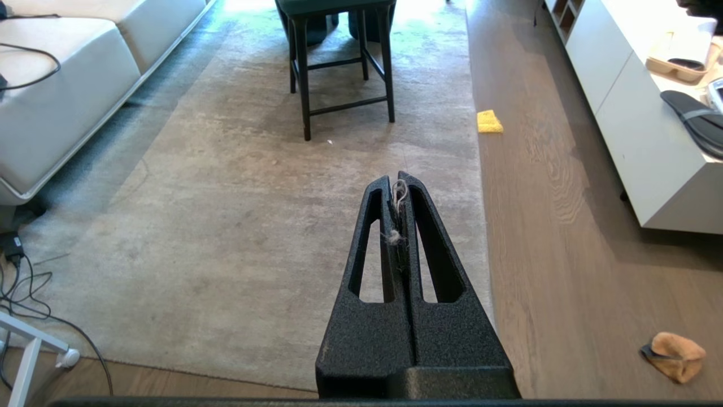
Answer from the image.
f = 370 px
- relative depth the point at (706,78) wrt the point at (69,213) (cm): -20
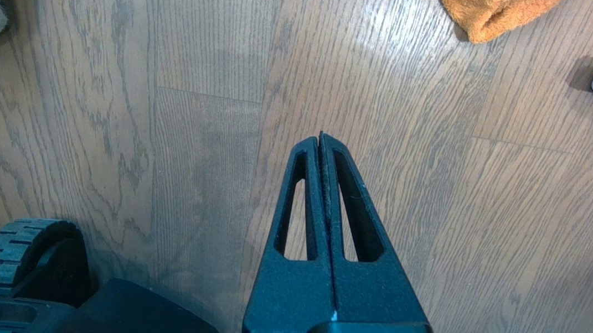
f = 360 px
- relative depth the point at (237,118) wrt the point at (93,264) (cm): -9
